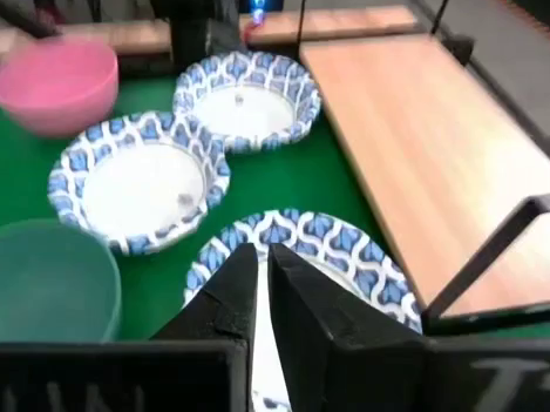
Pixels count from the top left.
Assuming grippers parked at each side edge of the image and the closer one picks things up, will the left gripper pick up the patterned bowl at (138,176)?
[A] no
[B] yes
B
If you ran np.fliplr on the photo, which side would the green bowl at (25,288) appear on, right or left?
[A] right
[B] left
A
